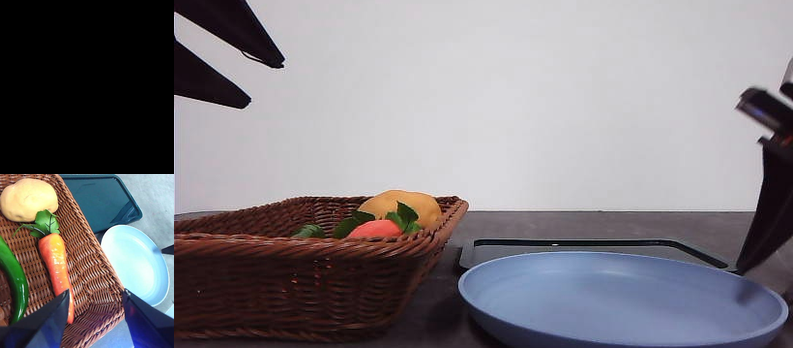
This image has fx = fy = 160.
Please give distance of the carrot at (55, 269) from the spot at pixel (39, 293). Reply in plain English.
They're about 4.5 centimeters apart.
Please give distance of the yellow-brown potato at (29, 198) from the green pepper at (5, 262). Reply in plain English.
They're about 10.2 centimeters apart.
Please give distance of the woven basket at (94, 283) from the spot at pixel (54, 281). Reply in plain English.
They're about 7.4 centimeters apart.
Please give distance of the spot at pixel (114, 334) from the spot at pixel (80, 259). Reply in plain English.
They're about 23.4 centimeters apart.
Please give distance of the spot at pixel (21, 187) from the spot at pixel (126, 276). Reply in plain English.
They're about 26.5 centimeters apart.
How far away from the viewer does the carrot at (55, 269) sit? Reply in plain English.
About 25.6 centimeters.
